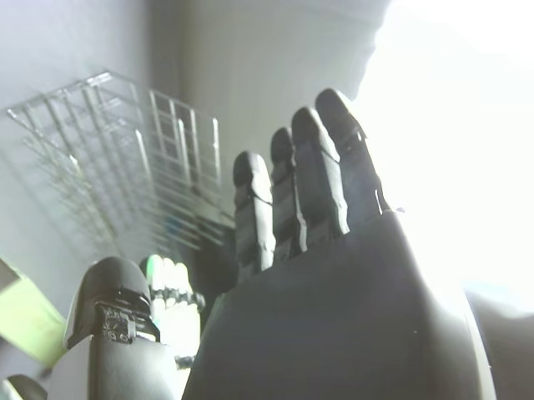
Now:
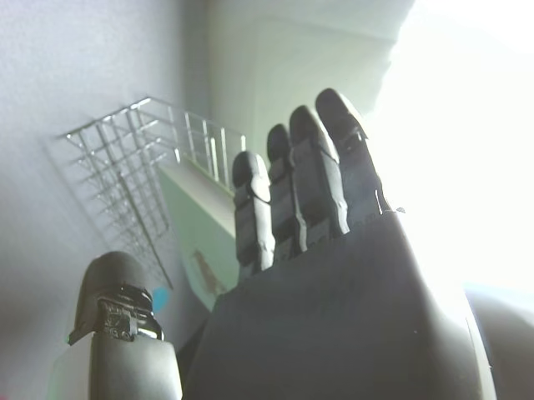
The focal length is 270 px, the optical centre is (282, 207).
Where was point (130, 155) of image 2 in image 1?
[88, 138]
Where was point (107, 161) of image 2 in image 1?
[60, 143]
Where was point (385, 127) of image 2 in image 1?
[367, 117]
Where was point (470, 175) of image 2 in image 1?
[450, 168]
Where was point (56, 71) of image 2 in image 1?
out of view
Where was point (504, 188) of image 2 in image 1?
[482, 182]
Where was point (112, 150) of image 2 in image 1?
[66, 131]
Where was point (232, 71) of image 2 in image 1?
[205, 49]
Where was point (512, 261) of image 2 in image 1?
[487, 254]
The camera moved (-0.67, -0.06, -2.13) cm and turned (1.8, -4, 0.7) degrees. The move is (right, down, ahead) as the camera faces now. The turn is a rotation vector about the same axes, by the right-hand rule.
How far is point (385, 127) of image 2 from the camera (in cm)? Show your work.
Same point in image 1: (367, 117)
Lens distortion: small
With the camera's turn undone = (367, 117) rotated by (-1.8, 4, -0.7) degrees = (386, 123)
Parallax in y = 123 − 127 = -4 px, too small to triangulate
Depth ≈ 40.6 cm
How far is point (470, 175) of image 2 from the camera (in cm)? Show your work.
Same point in image 1: (450, 168)
Lens distortion: small
With the camera's turn undone = (450, 168) rotated by (-1.8, 4, -0.7) degrees = (476, 173)
Parallax in x = 476 − 470 = 6 px, too small to triangulate
Depth ≈ 42.2 cm
